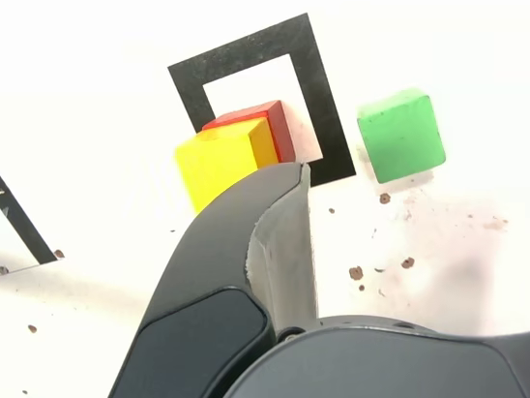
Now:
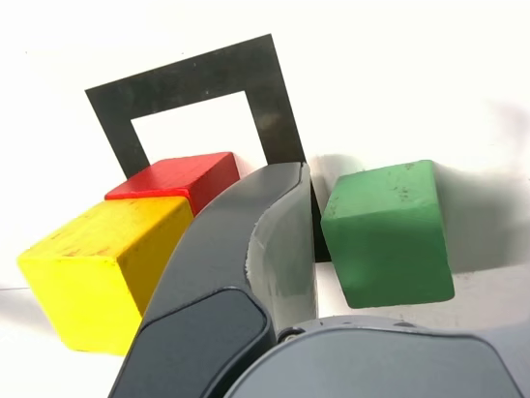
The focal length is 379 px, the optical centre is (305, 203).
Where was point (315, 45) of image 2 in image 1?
[337, 18]
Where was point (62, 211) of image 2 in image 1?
[138, 169]
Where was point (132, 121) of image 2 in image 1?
[204, 86]
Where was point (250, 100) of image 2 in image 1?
[293, 60]
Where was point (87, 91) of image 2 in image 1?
[169, 67]
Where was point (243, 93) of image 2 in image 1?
[288, 55]
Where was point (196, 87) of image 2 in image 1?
[254, 55]
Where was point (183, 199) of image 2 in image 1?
[263, 119]
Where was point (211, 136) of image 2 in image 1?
[264, 90]
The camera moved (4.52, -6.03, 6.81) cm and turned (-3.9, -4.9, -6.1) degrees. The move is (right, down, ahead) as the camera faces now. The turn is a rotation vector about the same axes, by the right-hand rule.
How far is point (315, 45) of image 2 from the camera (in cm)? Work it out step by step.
Same point in image 1: (337, 18)
Lens distortion: small
Without the rotation = (337, 18) rotated by (3.9, 4.9, 6.1) degrees = (394, -11)
Parallax in x = 394 - 315 = 79 px
Pixels from centre = 394 - 305 = 89 px
Depth = (focal length · move right - pixels from centre · move ahead) / parallax = (379 · 4.52 - 89 · 6.81) / 79 = (1713.08 - 606.09) / 79 = 1106.99 / 79 = 14.0 cm
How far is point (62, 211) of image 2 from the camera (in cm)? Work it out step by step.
Same point in image 1: (138, 169)
Lens distortion: small
Without the rotation = (138, 169) rotated by (3.9, 4.9, 6.1) degrees = (180, 129)
Parallax in x = 180 - 62 = 118 px
Pixels from centre = 180 - 305 = -125 px
Depth = (focal length · move right - pixels from centre · move ahead) / parallax = (379 · 4.52 - (-125) · 6.81) / 118 = (1713.08 - (-851.25)) / 118 = 2564.33 / 118 = 21.7 cm
